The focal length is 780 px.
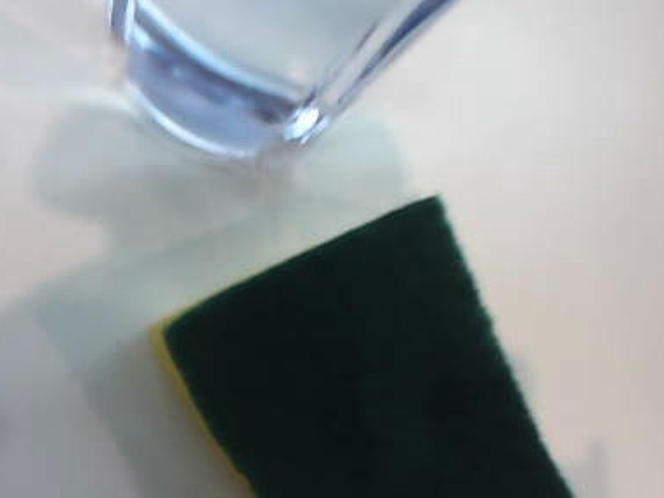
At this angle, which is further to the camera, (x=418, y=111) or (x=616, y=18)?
(x=616, y=18)

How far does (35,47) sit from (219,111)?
0.144 ft

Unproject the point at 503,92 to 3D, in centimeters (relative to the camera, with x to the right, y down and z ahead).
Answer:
(4.9, -4.5, 22.1)

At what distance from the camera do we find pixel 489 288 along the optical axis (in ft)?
0.695

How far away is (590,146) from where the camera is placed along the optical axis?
0.228 metres

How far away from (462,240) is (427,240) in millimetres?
37

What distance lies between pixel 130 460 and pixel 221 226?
5.7cm

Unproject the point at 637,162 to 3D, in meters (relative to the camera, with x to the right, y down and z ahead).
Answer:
(0.092, -0.026, 0.232)

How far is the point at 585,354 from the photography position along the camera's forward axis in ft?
0.716

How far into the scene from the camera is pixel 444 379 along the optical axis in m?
0.175

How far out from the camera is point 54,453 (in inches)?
6.91

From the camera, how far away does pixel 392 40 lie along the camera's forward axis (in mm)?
209

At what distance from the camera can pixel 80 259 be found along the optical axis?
182 millimetres

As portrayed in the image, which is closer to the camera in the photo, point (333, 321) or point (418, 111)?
point (333, 321)

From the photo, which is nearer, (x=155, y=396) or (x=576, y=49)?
(x=155, y=396)

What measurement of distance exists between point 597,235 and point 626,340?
0.032 meters

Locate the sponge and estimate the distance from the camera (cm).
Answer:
(375, 432), 17.0 cm

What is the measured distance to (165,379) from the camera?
184 millimetres
